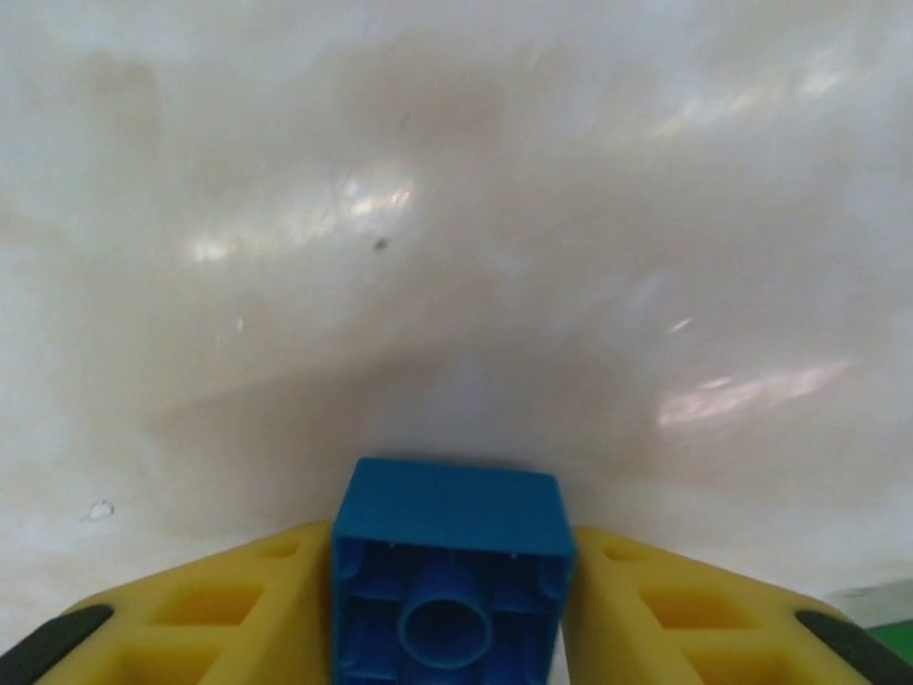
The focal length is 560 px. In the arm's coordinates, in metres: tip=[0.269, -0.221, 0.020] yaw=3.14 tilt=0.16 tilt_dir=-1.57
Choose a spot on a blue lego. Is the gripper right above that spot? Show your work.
Blue lego: at (454, 555)
Going straight down, the gripper lands at: (451, 552)
Offset right in the picture ≈ 0.000 m
Offset up in the picture ≈ 0.008 m
Picture right, in the arm's axes = (cos(yaw), sin(yaw)) = (cos(3.14), sin(3.14)) = (-1.000, 0.002)
Picture up, in the arm's axes = (-sin(yaw), cos(yaw)) = (-0.002, -1.000)
Move = offset right * picture right + offset up * picture up = 0.000 * (-1.000, 0.002) + 0.008 * (-0.002, -1.000) = (0.000, -0.008) m
New position = tip + move = (0.269, -0.221) + (0.000, -0.008) = (0.269, -0.229) m
Distance to move = sqrt(0.000^2 + (-0.008)^2) = 0.008 m
Lined up (within 0.02 m)? 0.008 < 0.02, so yes
